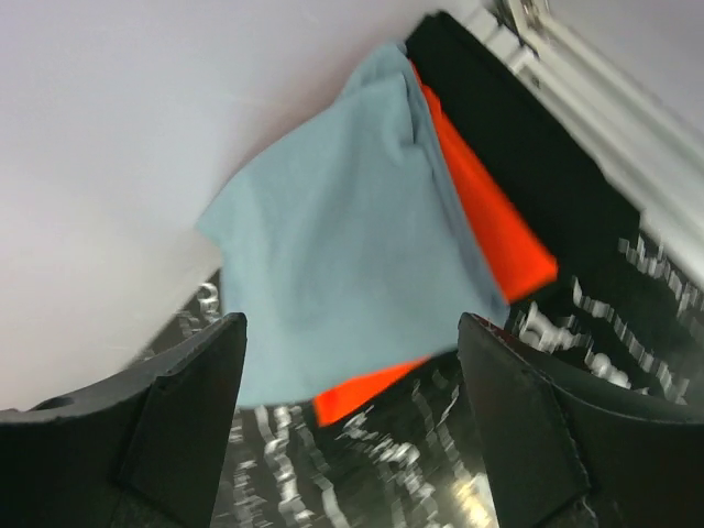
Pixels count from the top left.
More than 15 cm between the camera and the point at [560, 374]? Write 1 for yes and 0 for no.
0
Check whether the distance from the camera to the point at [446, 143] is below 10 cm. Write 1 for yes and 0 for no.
0
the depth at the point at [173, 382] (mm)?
About 90 mm.
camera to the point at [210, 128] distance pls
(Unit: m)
The point at [210, 128] sits about 0.336 m away.
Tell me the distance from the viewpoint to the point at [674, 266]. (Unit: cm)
28.1 cm from the camera.
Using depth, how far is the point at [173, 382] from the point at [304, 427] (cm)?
That's roughly 35.8 cm.
